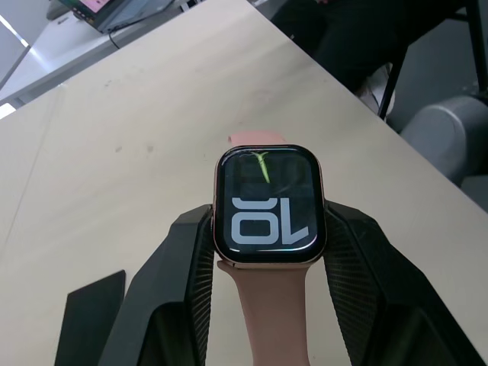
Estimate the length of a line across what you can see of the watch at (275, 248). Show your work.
Physical span ≈ 3.0 cm
Edge pixels: (216, 248), (323, 248)
Span in the image = 323 - 216 = 107 px
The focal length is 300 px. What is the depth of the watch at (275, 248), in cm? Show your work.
Depth = focal length · physical span / span in the image = 300 · 3.0 / 107 = 8.4 cm
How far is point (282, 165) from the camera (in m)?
0.096
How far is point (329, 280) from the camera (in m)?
0.093
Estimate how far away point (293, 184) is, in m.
0.093
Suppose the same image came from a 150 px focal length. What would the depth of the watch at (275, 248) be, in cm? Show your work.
Depth = focal length · physical span / span in the image = 150 · 3.0 / 107 = 4.2 cm
